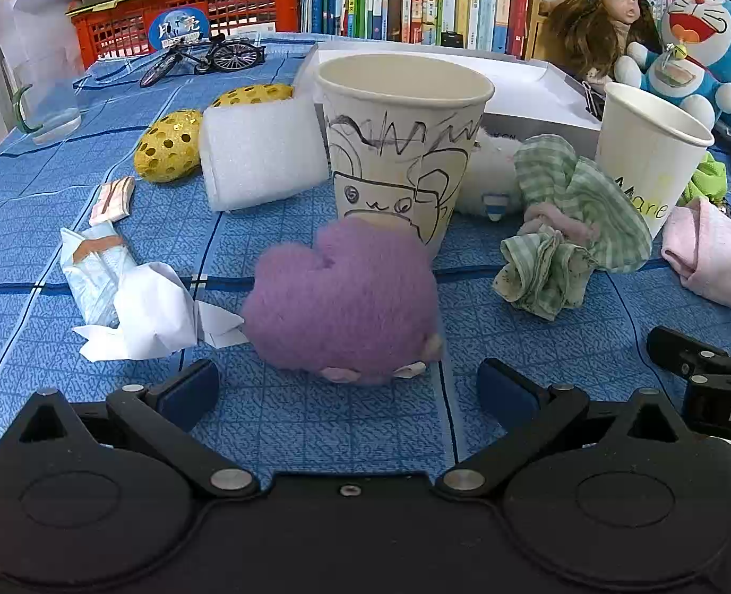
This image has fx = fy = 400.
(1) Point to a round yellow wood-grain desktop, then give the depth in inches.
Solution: not visible
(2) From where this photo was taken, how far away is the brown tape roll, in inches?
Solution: no brown tape roll in view
